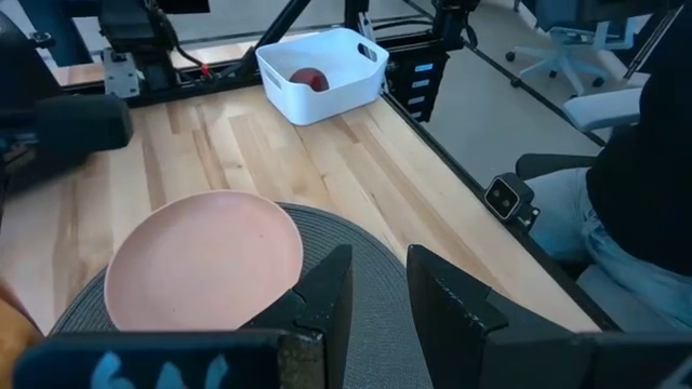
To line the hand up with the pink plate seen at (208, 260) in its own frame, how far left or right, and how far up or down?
Move 16.8 cm to the left and 14.3 cm down.
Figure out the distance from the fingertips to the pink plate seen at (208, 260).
Around 33.0 cm, I'd say.
